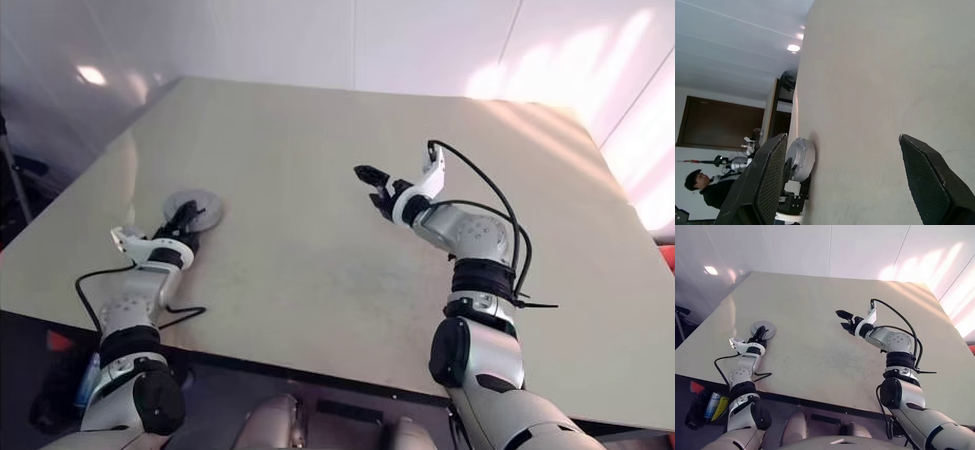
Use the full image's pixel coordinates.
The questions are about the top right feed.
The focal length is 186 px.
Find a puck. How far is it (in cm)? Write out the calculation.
Position in the image: (800, 159)
Edges: (795, 181), (805, 138)
Size in the image = √((805 - 795)² + (181 - 138)²) = 44 px
Real size ≈ 9.8 cm
Depth = focal length × real size / size in the image = 186 × 9.8 / 44 = 41.4 cm
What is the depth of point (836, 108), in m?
0.396
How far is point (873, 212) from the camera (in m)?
0.230
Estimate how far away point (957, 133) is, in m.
0.156
